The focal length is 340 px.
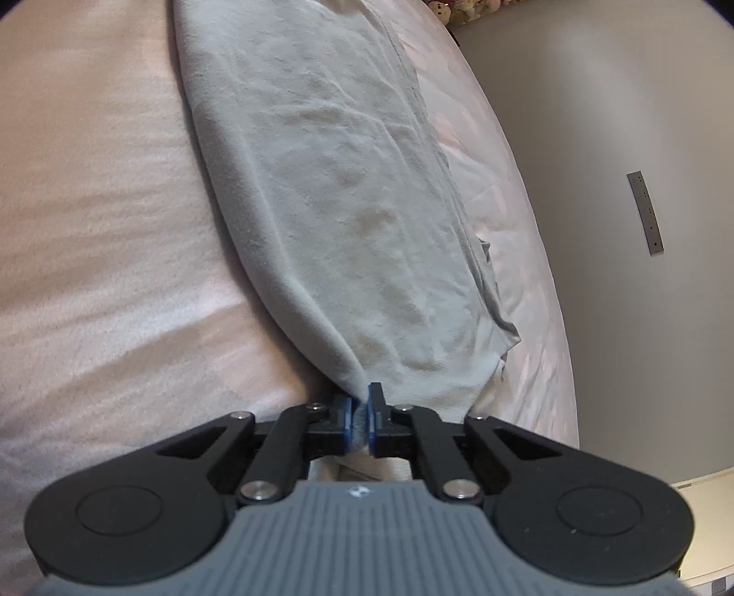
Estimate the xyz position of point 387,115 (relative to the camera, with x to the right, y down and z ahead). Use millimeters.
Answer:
(22, -158, 248)

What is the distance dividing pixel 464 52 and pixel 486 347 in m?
2.09

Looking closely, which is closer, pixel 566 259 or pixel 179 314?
pixel 179 314

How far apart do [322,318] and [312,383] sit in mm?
27

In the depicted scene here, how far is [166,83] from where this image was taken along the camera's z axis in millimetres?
109

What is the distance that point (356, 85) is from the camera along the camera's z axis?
223 millimetres

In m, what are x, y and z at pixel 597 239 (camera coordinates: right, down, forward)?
(1.218, -0.358, 1.435)

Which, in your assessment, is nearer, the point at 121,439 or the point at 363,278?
the point at 121,439

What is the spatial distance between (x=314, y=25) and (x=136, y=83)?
0.536ft

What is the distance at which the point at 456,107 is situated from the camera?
47.9 centimetres

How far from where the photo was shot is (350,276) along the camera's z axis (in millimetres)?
175

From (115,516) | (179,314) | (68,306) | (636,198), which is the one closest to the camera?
(115,516)

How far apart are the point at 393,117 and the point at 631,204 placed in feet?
5.73

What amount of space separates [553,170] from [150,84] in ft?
6.14

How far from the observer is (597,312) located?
1.50m

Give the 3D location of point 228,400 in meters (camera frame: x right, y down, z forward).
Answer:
(-0.047, 0.033, 0.114)

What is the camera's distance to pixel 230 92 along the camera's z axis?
13.3 centimetres

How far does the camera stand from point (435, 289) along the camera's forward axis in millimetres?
238

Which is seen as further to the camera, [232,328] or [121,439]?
[232,328]

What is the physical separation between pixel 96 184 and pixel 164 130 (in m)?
0.04

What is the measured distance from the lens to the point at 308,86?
17.8 centimetres

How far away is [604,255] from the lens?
1.43m

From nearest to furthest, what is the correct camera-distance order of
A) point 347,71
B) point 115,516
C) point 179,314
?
point 115,516 → point 179,314 → point 347,71
